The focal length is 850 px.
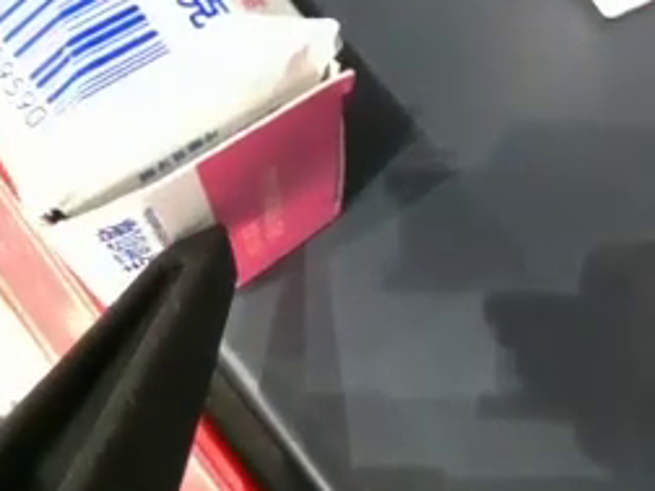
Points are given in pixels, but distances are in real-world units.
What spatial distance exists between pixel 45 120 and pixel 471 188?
9.3 cm

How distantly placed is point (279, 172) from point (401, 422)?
0.185 ft

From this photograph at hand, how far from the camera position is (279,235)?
0.533 ft

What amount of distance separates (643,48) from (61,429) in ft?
0.52

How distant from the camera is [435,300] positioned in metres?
0.17

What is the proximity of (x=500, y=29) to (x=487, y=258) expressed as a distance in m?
0.06

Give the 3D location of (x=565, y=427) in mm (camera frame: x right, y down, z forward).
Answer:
(48, 37, 165)

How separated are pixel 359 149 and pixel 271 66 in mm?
67

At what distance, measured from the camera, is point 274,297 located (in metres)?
0.17

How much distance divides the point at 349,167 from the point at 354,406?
5.1cm

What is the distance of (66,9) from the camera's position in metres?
0.12

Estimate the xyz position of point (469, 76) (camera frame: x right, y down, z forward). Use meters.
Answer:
(0.032, -0.038, 0.190)

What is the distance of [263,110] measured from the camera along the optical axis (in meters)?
0.12

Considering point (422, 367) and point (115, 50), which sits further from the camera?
point (422, 367)

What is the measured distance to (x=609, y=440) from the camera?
0.537 feet

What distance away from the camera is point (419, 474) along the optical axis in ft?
0.53

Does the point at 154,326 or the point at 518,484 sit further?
the point at 518,484

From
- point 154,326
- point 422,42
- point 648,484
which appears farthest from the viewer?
point 422,42

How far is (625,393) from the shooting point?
0.17m

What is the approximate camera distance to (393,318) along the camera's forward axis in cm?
17.2

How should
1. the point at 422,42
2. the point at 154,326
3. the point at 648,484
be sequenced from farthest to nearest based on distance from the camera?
1. the point at 422,42
2. the point at 648,484
3. the point at 154,326

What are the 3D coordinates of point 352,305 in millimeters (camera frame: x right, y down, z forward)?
(6, 12, 173)

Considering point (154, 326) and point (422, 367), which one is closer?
point (154, 326)
